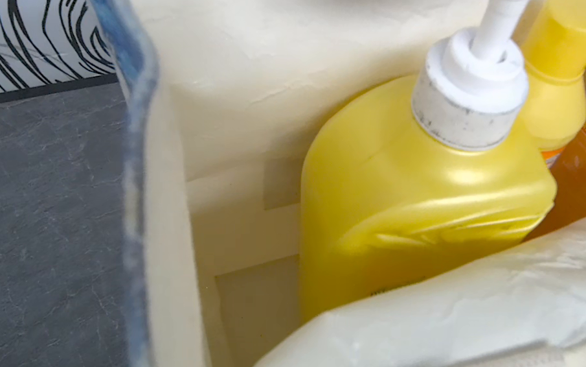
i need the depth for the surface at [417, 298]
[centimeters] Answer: It's 11.2 centimeters away.
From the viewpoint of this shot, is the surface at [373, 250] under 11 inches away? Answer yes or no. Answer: Yes
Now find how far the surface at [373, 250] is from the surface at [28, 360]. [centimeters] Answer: I'd say 28.2 centimeters.
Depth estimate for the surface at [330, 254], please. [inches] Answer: Looks like 6.5 inches.
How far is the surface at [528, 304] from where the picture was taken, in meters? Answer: 0.113 meters.
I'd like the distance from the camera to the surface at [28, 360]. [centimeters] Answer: Looks like 32.6 centimeters.
